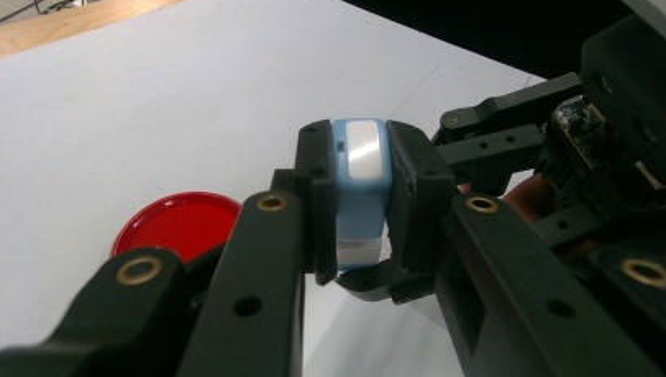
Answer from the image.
### Estimate how far from the lens pixel (596, 74) is.
~107 mm

### For this image, determine the depth of pixel (274, 308).
~52 mm

### What's the camera's distance to pixel (66, 33)?
~370 mm

### What's the z-distance of pixel (620, 128) from the camera?
~108 mm

### Say how far pixel (274, 308) is from pixel (320, 186).
~36 mm

### Tell me how much more distant pixel (127, 122) is than pixel (320, 186).
~187 mm

